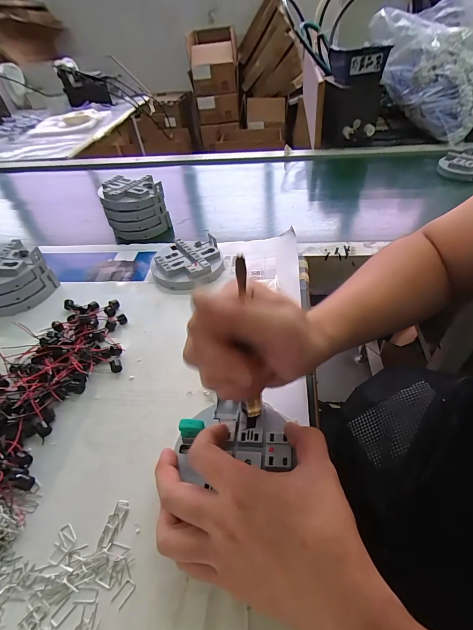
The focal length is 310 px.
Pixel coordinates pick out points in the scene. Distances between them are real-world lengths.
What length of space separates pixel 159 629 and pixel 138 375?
21.6 centimetres

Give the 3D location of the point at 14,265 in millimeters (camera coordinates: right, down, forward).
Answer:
(-280, -56, 426)

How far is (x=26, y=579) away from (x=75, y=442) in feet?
0.343

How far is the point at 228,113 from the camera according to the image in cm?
232.3

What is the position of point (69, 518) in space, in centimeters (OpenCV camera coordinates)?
(-13.2, 16.3, 23.4)

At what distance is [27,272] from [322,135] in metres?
0.736

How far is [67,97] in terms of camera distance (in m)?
1.322

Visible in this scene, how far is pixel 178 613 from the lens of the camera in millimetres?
183

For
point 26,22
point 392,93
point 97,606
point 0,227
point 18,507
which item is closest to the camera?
point 97,606

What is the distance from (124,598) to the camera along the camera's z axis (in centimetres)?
19.1

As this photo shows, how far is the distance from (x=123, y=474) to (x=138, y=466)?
13 mm

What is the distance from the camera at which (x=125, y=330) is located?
394 mm

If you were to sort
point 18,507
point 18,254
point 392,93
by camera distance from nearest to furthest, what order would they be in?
point 18,507 < point 18,254 < point 392,93

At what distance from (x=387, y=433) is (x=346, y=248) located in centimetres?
27.7

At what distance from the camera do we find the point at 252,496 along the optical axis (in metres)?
0.175

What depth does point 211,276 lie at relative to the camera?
1.465ft

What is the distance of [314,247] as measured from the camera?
50.1 centimetres

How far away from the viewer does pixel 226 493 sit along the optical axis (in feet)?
0.595

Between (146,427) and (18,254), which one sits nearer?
(146,427)

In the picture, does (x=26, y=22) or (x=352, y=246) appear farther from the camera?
(x=26, y=22)

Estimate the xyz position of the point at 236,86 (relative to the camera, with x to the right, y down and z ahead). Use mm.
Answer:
(11, -1452, 2305)

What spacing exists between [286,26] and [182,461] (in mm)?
2834

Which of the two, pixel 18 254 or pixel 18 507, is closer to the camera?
pixel 18 507
